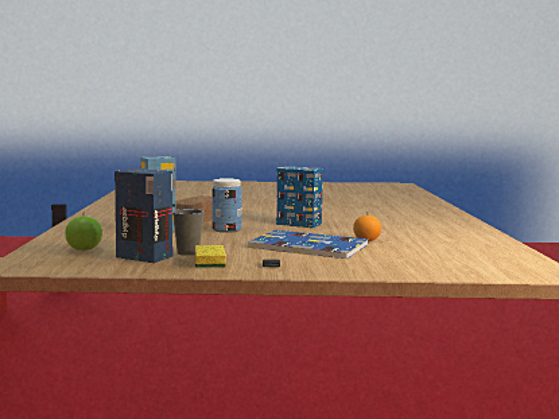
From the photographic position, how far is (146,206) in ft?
4.321

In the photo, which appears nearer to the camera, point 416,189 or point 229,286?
point 229,286

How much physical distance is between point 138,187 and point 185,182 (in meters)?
1.314

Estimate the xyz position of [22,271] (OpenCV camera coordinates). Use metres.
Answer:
(-0.490, 0.118, 1.246)

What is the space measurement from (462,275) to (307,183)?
21.27 inches

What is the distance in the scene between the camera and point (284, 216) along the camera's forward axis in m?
1.750

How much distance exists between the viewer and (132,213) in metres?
1.334

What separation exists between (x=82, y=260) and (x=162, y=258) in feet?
0.529

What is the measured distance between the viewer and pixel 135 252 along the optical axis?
1345 millimetres

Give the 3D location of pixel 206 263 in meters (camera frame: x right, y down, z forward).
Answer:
(-0.143, 0.105, 1.301)

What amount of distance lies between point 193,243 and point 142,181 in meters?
0.178

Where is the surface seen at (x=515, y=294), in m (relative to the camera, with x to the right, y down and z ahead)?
(0.426, 0.153, 1.240)

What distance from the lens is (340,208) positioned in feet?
6.733

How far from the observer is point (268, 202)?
213.8 centimetres

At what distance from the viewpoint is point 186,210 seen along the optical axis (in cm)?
143.8

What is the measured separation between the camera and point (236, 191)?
1.637 m

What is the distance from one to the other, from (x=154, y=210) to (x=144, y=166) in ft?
1.087

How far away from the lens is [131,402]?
9.242ft

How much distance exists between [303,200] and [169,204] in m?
0.465
